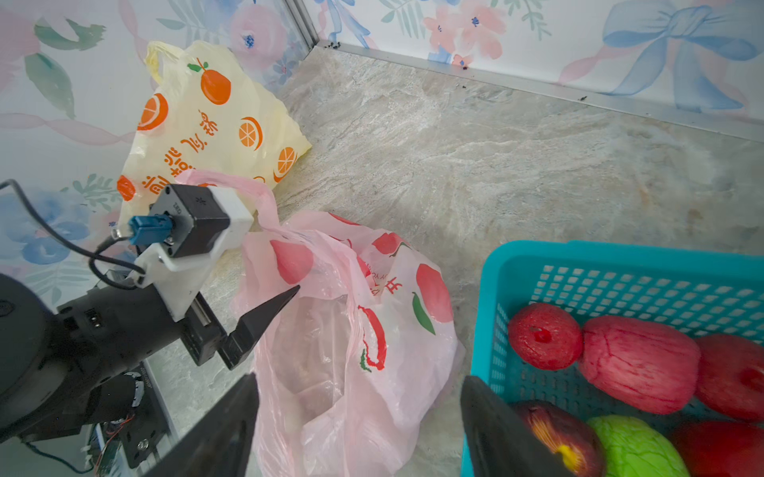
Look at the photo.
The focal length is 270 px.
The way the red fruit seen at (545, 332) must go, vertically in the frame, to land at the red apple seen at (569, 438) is down.
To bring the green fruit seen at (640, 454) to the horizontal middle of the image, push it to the left.
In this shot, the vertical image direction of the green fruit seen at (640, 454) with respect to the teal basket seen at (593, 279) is down.
